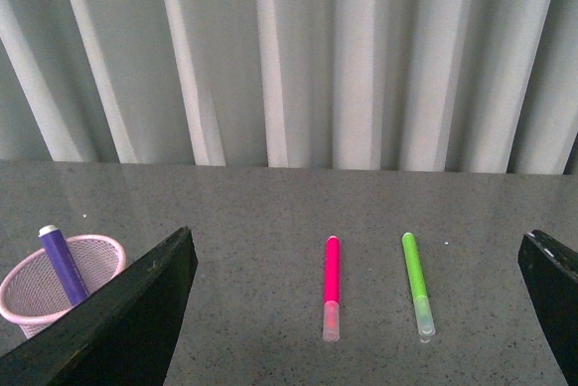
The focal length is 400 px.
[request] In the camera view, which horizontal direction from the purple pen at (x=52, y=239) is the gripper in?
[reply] Right.
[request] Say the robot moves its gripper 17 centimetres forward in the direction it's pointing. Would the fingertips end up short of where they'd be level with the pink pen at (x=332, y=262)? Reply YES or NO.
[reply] YES.
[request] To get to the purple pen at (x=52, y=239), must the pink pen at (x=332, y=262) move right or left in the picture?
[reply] Left.
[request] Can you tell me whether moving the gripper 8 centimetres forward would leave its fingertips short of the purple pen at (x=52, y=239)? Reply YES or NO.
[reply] YES.
